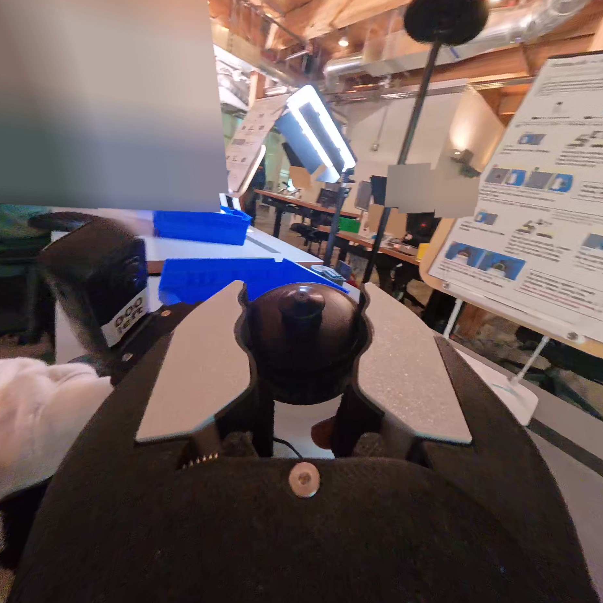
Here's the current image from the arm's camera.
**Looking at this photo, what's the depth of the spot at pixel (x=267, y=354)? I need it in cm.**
11.1 centimetres

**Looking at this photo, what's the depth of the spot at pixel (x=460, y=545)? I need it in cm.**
4.2 centimetres

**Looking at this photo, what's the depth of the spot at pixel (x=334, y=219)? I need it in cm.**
107.2 centimetres

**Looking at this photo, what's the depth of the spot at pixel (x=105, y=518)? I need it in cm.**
4.8 centimetres

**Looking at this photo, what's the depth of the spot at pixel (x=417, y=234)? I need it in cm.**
241.6 centimetres

